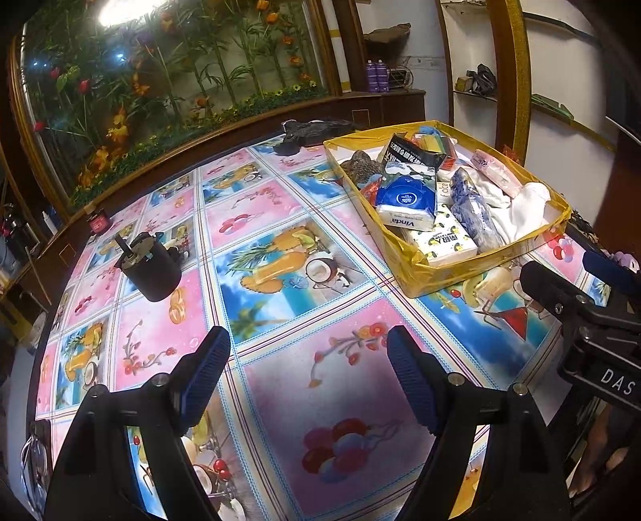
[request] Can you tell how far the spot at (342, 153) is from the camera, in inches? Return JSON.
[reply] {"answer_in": 15.7}
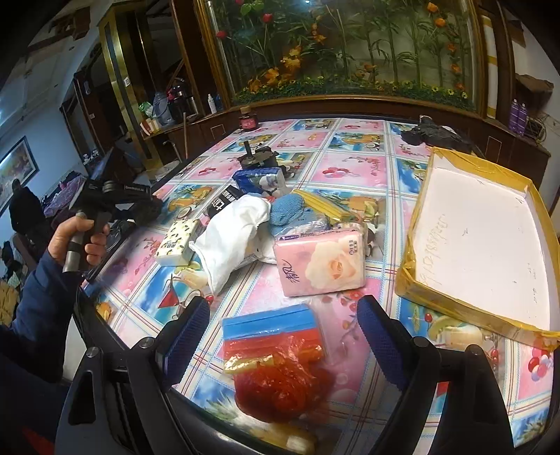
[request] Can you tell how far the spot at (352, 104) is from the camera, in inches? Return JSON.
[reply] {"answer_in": 41.9}
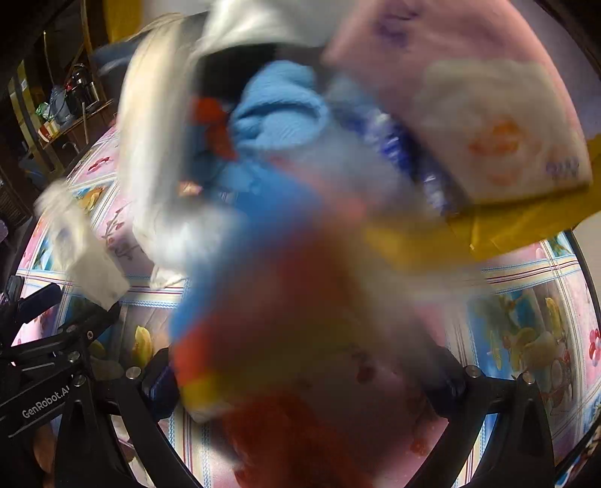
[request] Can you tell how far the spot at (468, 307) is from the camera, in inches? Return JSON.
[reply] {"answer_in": 4.6}
